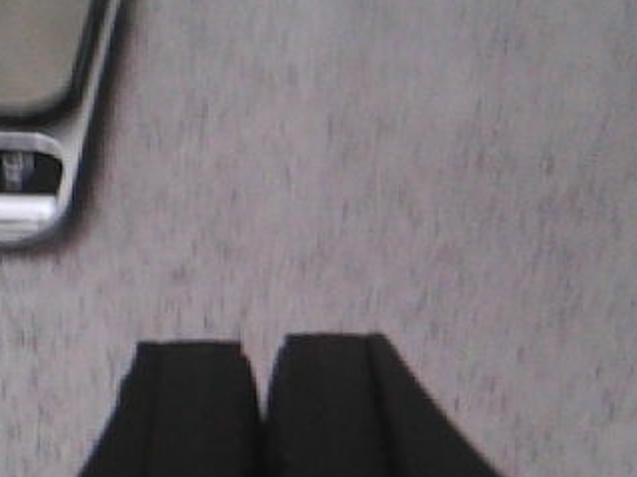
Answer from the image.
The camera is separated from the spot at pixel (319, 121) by 45 centimetres.
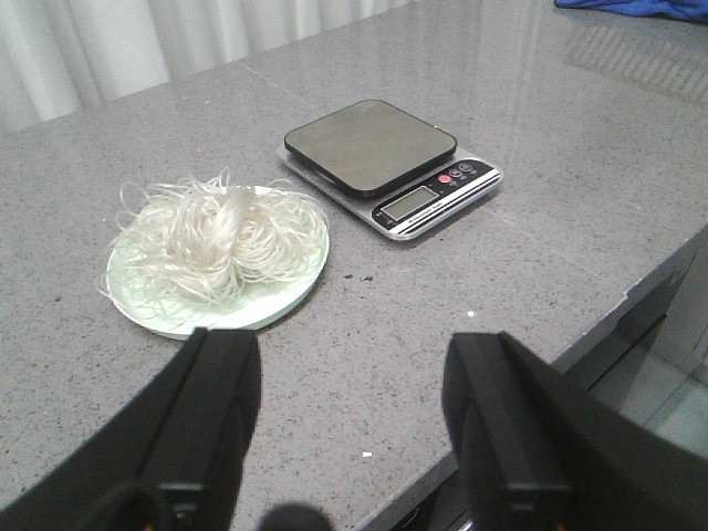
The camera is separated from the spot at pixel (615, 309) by 42 centimetres.
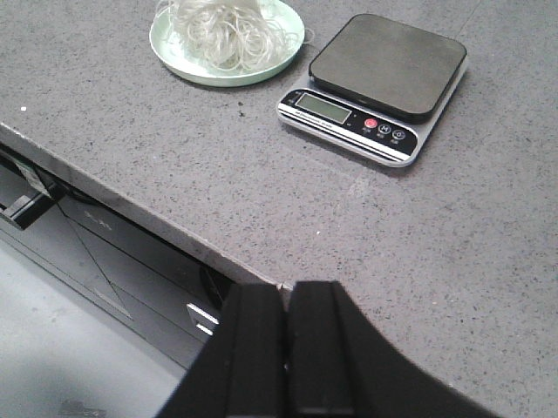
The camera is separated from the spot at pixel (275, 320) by 9 centimetres.
